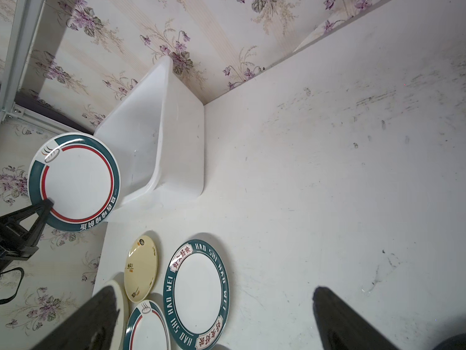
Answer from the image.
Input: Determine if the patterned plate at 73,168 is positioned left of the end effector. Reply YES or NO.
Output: YES
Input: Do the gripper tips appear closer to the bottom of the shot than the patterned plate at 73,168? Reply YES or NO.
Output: YES.
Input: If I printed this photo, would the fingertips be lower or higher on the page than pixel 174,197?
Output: Lower.
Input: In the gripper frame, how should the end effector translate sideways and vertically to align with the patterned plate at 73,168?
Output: Left: 27.6 centimeters / down: 8.1 centimeters.
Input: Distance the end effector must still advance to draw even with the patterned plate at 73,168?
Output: About 31.4 centimeters.
